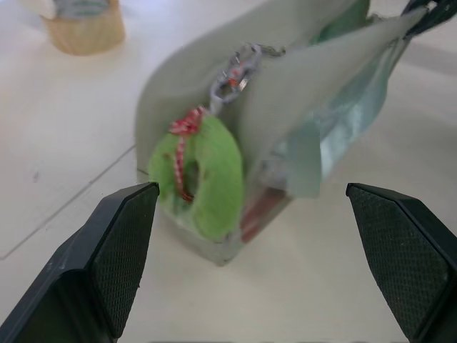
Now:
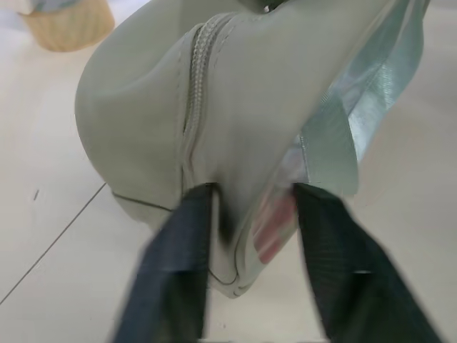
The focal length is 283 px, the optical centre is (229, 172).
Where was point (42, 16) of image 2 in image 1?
[62, 23]
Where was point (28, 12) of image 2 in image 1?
[51, 17]
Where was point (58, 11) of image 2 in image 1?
[77, 20]
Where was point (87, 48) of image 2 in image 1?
[98, 55]
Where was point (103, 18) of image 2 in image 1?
[116, 31]
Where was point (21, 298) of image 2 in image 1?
[15, 265]
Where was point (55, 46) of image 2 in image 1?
[68, 49]
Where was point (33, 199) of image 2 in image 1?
[35, 181]
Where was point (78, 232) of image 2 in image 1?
[74, 214]
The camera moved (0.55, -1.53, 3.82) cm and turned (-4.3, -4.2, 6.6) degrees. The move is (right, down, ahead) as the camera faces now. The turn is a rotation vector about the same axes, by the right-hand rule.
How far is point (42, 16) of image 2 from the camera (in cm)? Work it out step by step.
In image 1: (62, 23)
Lens distortion: small
With the camera's turn undone = (62, 23) rotated by (4.3, 4.2, -6.6) degrees = (66, 21)
Parallax in x = 66 - 42 = 24 px
Pixels from centre = 66 - 229 = -163 px
Depth = (focal length * move right - pixels from centre * move ahead) / parallax = (283 * 0.55 - (-163) * 3.82) / 24 = (155.65 - (-622.66)) / 24 = 778.31 / 24 = 32.4 cm
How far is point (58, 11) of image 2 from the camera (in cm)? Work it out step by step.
In image 1: (77, 20)
Lens distortion: small
With the camera's turn undone = (77, 20) rotated by (4.3, 4.2, -6.6) degrees = (80, 16)
Parallax in x = 80 - 58 = 22 px
Pixels from centre = 80 - 229 = -149 px
Depth = (focal length * move right - pixels from centre * move ahead) / parallax = (283 * 0.55 - (-149) * 3.82) / 22 = (155.65 - (-569.18)) / 22 = 724.83 / 22 = 32.9 cm
